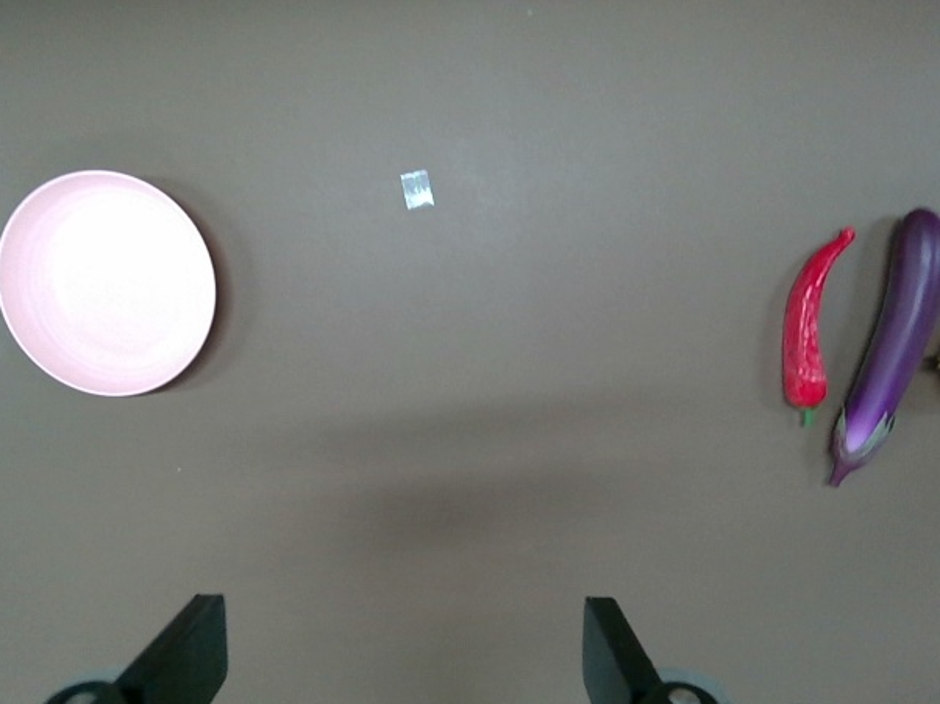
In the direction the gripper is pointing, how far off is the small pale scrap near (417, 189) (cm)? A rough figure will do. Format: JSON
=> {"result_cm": 39}
